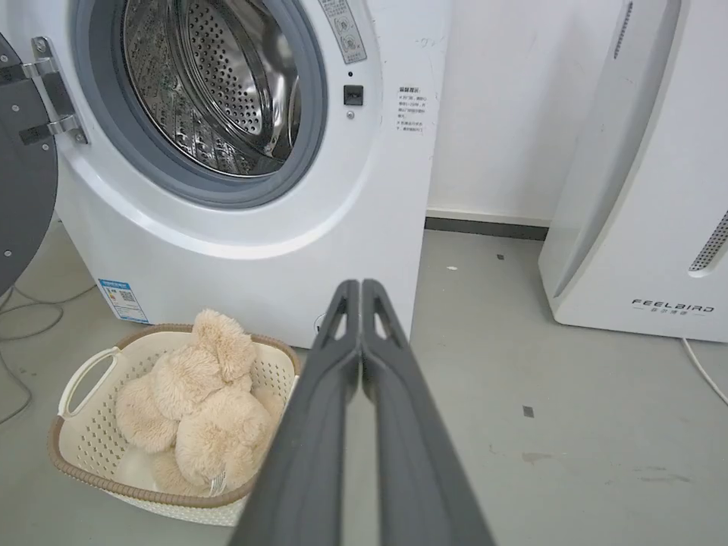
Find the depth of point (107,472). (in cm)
50.2 centimetres
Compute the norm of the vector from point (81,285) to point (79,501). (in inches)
22.5 inches
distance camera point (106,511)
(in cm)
51.2 centimetres
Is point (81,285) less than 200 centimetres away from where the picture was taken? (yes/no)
yes
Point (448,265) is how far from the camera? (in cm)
96.8 centimetres
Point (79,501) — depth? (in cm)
52.1 centimetres
